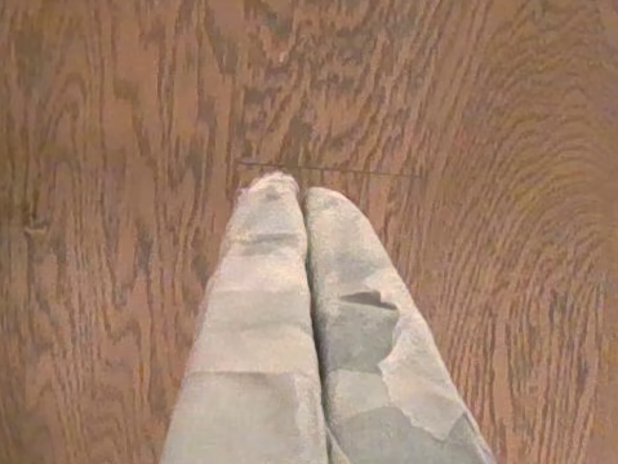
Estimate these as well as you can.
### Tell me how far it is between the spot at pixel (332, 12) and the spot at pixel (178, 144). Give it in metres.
0.137

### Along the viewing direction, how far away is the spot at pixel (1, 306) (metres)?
0.551

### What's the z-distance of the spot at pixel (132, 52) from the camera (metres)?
0.559

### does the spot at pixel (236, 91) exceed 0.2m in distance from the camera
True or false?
true

